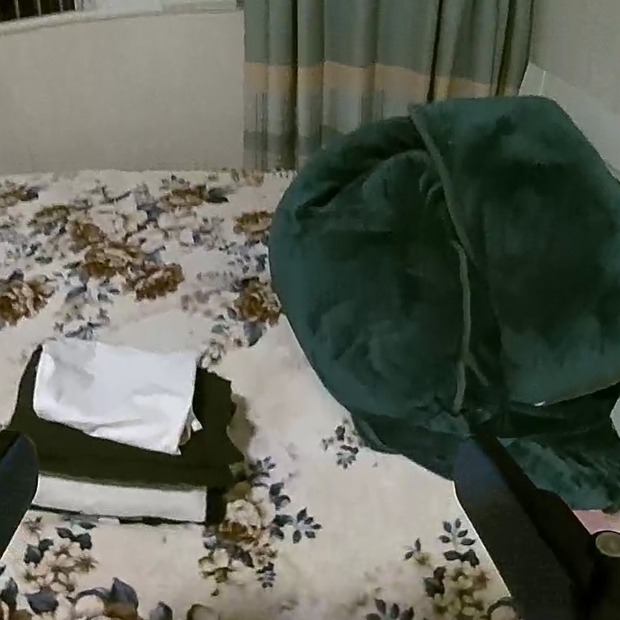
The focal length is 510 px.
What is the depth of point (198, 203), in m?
1.390
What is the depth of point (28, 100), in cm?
171.7
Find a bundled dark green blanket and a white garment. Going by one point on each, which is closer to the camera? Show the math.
Bundled dark green blanket: pixel (464, 267), depth ~ 85.2 cm
White garment: pixel (132, 397), depth ~ 64.6 cm
Comparison: 64.6 < 85.2
Answer: white garment
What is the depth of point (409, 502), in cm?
70.4
